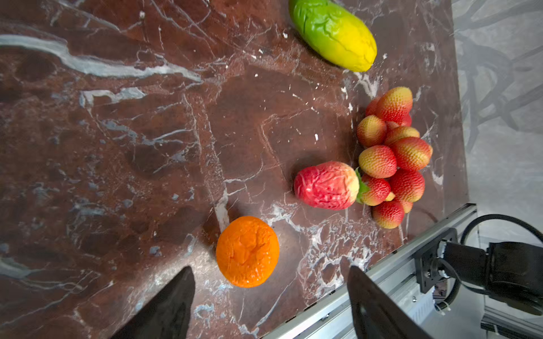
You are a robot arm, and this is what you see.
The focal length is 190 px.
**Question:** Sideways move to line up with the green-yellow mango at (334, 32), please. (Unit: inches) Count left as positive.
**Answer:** -2.7

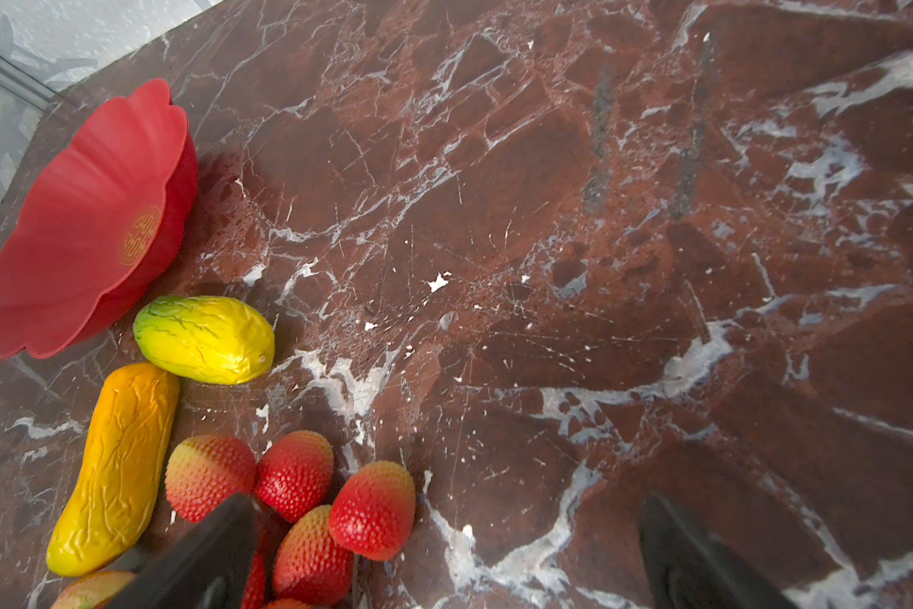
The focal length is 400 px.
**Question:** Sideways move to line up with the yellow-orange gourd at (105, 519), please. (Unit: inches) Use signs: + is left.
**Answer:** 8.0

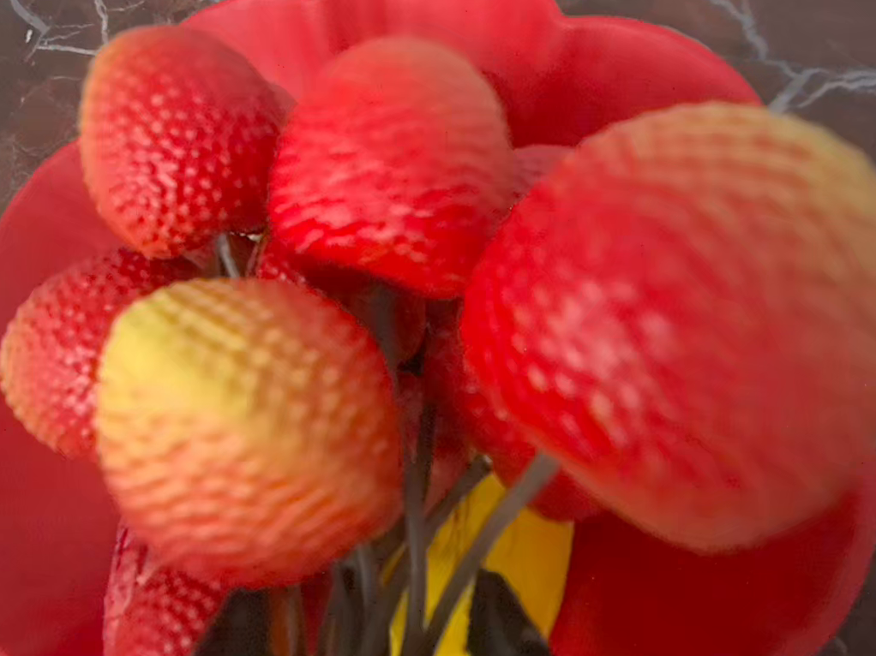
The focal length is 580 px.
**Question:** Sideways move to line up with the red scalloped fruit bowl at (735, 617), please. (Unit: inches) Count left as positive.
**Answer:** -3.0

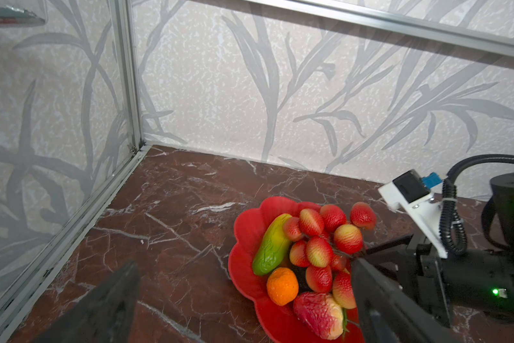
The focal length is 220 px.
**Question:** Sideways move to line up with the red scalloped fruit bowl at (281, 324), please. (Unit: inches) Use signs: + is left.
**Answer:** -2.1

